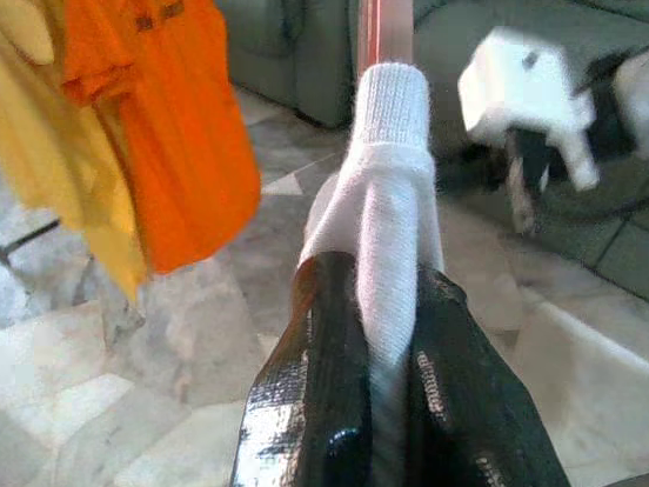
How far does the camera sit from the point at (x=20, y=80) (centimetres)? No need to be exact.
59 cm.

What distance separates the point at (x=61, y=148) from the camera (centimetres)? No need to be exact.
64 cm.

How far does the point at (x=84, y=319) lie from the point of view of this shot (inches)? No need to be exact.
42 in.

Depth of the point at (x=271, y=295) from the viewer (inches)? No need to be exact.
42 in.

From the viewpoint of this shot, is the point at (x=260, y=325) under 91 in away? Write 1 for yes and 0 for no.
1

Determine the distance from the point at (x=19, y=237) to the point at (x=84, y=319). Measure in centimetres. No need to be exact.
38 cm.

